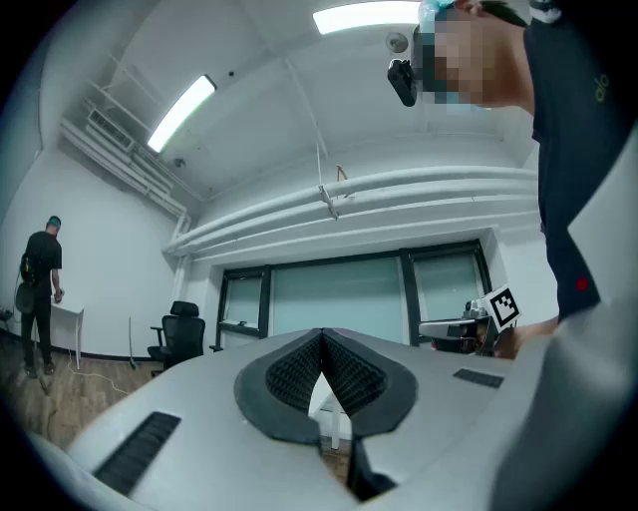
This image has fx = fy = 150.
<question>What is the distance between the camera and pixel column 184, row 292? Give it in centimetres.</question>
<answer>215.3 cm</answer>
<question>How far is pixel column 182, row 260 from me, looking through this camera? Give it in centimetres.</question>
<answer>218.0 cm</answer>
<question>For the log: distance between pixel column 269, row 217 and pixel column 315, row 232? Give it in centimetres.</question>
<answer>51.0 cm</answer>
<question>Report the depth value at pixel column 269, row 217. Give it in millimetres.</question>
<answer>1468 mm</answer>
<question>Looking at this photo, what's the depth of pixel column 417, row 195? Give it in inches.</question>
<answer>42.2 in</answer>
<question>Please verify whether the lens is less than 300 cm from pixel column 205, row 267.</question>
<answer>yep</answer>
